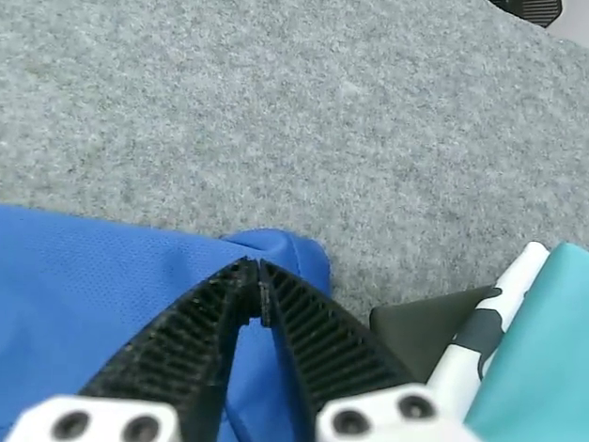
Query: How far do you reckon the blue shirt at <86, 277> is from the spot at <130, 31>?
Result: As the crow flies, the blue shirt at <86, 277> to the spot at <130, 31> is 13.0cm.
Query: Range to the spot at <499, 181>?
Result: From the viewpoint of this photo, the spot at <499, 181> is 23.7cm away.
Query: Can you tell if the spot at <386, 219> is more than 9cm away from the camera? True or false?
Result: True
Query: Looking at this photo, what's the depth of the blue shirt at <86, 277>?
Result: From the viewpoint of this photo, the blue shirt at <86, 277> is 17.0cm away.
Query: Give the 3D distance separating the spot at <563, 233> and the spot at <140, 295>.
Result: Between the spot at <563, 233> and the spot at <140, 295>, the distance is 21.9cm.
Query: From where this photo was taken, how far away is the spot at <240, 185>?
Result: Seen from the camera, the spot at <240, 185> lies at a depth of 20.4cm.
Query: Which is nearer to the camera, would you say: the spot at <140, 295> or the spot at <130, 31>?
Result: Of the spot at <140, 295> and the spot at <130, 31>, the shallower in depth is the spot at <140, 295>.
